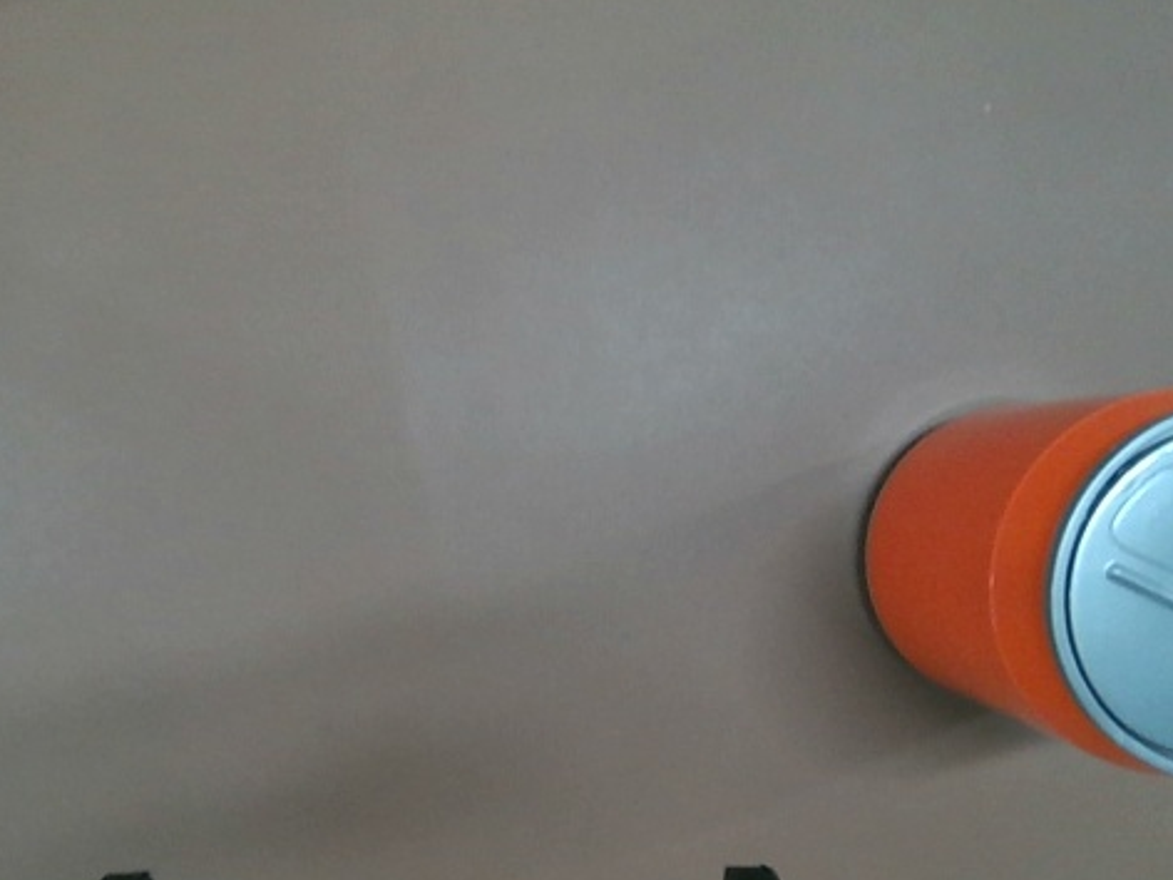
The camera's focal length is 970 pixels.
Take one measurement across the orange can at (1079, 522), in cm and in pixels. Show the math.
True size ~ 15.9 cm
Edge pixels: (1079, 401), (1079, 747)
Size in pixels = 747 - 401 = 346 px
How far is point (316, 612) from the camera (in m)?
0.617
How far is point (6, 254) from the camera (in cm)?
60.0
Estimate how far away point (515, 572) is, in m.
0.612
